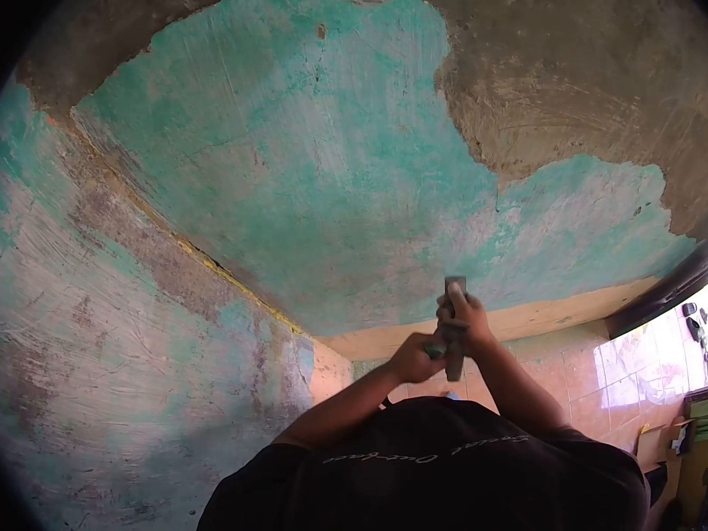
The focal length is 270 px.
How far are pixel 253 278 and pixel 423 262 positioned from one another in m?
0.32

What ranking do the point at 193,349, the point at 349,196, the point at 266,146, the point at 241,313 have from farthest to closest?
the point at 241,313
the point at 193,349
the point at 349,196
the point at 266,146

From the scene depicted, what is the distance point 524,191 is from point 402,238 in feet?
0.64

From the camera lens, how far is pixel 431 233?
0.40 m

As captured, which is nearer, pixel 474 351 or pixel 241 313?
pixel 474 351

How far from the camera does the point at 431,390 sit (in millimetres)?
1203

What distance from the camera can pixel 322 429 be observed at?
337 millimetres

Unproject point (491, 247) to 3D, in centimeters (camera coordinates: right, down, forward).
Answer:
(23.8, -3.4, 43.1)

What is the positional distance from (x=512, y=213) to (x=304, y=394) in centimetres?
71.2

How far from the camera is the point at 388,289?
0.57 metres

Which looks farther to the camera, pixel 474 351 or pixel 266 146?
pixel 474 351

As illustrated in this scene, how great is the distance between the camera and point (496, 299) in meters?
0.65

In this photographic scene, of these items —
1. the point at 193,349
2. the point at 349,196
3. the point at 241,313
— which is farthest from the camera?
the point at 241,313

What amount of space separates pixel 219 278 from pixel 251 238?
0.12 meters

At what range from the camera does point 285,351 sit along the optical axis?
2.217 ft

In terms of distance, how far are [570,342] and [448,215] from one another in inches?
53.95

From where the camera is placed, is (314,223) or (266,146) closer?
(266,146)

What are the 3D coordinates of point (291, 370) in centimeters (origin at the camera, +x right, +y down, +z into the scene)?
(-17.3, 28.0, 68.2)

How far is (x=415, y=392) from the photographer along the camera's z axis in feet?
4.05

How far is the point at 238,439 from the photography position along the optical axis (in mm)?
399

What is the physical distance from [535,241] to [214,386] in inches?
24.51

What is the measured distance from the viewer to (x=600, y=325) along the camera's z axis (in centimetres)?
107.9

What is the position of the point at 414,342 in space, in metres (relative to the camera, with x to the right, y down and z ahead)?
(0.096, 0.122, 0.414)
